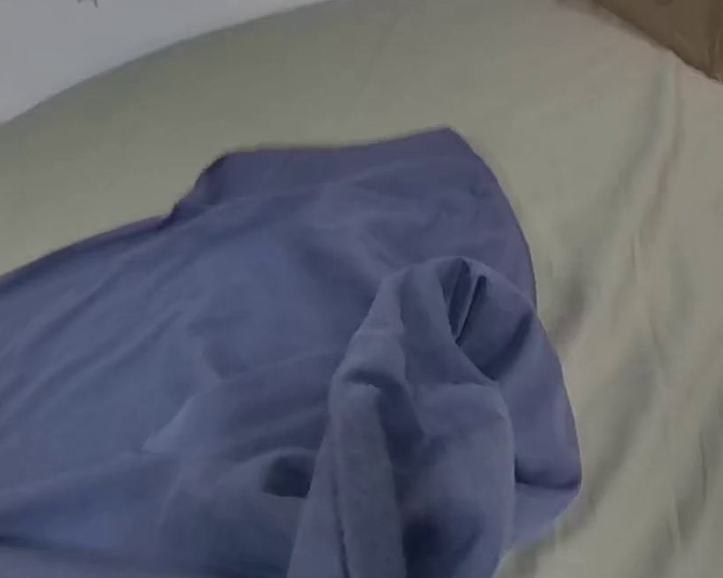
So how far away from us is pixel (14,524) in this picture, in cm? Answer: 21.1
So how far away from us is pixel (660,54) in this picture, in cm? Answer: 50.3
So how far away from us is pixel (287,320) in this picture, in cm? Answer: 26.3
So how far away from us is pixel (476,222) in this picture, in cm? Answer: 29.7
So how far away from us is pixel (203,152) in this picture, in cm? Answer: 47.3
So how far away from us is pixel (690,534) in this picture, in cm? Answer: 15.4
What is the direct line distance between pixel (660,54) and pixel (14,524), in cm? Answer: 73.2
